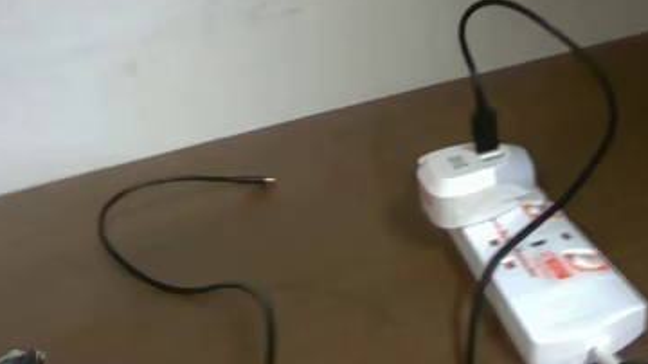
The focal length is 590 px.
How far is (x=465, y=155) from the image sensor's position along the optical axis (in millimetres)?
374

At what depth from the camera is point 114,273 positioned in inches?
17.67

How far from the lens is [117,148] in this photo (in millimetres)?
614

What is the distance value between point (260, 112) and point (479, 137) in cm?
30.6

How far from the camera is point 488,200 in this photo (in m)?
0.358

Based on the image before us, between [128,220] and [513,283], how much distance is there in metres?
0.339

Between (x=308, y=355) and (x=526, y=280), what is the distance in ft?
0.421

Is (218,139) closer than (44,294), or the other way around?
(44,294)

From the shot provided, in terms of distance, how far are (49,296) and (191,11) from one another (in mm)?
287

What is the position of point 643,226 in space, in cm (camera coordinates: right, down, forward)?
(20.6, 2.8, 37.2)

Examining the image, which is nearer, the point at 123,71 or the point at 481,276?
the point at 481,276

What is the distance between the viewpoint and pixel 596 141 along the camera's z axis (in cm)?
47.3

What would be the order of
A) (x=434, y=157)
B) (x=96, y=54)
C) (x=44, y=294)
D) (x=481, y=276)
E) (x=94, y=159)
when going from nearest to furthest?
(x=481, y=276) → (x=434, y=157) → (x=44, y=294) → (x=96, y=54) → (x=94, y=159)

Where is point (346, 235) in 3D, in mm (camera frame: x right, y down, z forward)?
(17, 39, 429)

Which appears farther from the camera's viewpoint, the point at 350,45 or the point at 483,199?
the point at 350,45

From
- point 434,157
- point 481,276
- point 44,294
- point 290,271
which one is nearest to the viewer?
point 481,276

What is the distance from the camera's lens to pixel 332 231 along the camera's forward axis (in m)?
0.438

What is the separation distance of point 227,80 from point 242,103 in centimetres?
2.9

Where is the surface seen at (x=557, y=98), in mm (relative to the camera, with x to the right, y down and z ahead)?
(224, -80, 554)

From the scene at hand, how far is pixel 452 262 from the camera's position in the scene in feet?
1.245

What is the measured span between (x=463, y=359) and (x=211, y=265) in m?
0.201

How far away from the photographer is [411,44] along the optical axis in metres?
0.612

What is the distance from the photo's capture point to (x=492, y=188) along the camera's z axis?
357 mm
